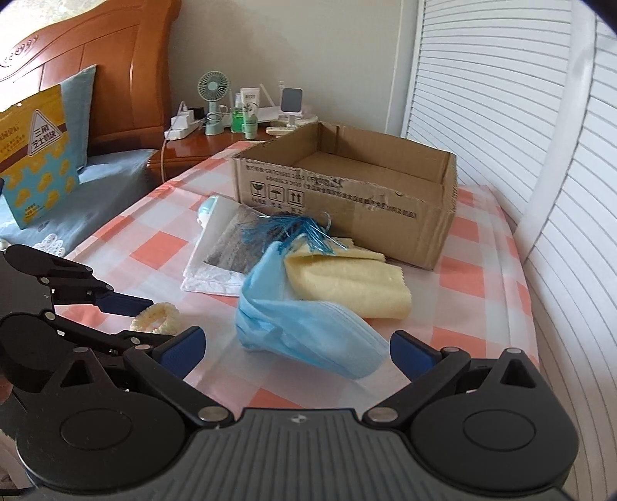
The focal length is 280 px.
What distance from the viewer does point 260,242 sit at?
0.278m

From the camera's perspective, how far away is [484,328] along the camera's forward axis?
232mm

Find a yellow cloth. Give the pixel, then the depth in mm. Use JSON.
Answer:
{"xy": [347, 285], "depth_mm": 227}

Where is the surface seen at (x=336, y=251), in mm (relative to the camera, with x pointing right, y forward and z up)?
(32, 245, 11)

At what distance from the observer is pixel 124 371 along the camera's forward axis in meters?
0.075

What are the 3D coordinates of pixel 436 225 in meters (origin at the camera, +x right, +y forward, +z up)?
(0.131, 0.254, 0.037)

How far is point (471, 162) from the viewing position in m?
0.557

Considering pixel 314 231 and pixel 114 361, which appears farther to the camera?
pixel 314 231

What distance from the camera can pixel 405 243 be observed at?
0.281 m

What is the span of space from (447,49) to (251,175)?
2.386ft

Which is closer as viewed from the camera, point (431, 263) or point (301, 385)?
point (301, 385)

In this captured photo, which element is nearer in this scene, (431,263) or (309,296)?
(309,296)

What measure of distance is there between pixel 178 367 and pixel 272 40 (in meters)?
1.078

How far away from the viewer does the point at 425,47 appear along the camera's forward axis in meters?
0.683

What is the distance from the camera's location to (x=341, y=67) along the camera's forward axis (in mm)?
857

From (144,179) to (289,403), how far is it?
75.0 centimetres

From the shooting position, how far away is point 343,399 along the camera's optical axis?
7.44 inches

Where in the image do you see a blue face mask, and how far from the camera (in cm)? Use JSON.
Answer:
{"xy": [309, 332], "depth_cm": 17.8}

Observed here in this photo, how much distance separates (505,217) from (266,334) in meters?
0.465
